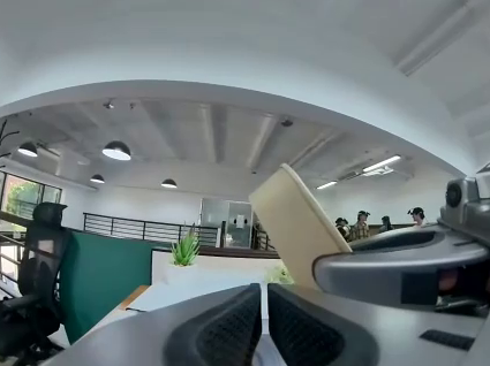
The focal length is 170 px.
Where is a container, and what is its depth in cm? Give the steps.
Pixel: (296, 226)
Opposite edges: (273, 243), (322, 209)
Size in pixels = sqrt((322 - 273)^2 + (243 - 209)^2) = 60 px
True size: about 4.4 cm
Depth = focal length * true size / size in pixels = 170 * 4.4 / 60 = 12.5 cm
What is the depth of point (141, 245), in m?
0.832
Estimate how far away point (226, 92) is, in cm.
116.4
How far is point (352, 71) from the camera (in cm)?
145.6
